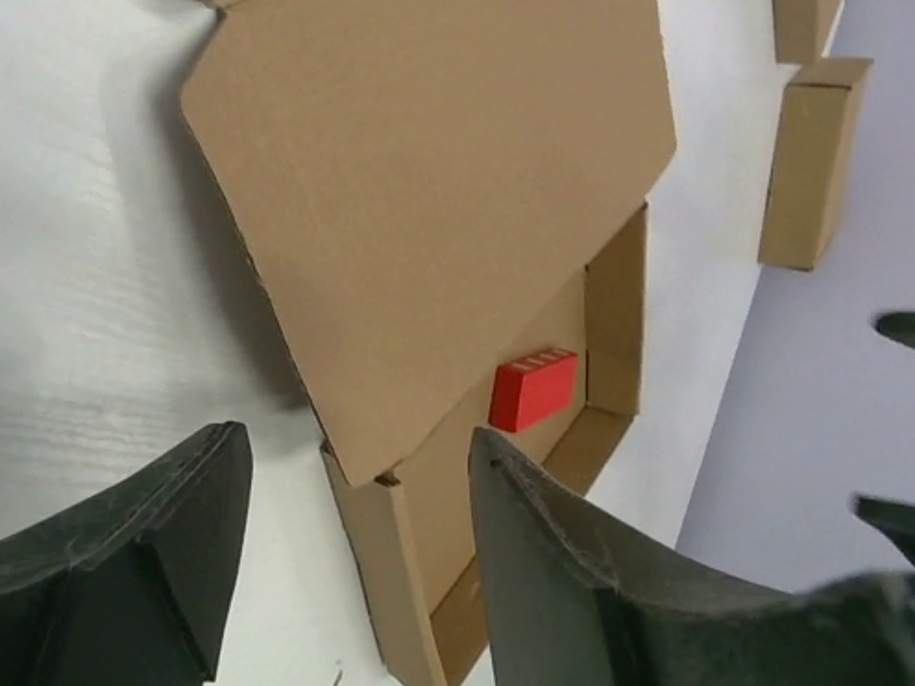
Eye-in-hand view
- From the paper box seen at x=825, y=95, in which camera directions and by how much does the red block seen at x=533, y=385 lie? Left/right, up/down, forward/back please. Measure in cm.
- 32.5 centimeters left / 24.3 centimeters down / 30.8 centimeters back
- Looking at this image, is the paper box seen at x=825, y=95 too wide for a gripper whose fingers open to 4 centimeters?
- Yes
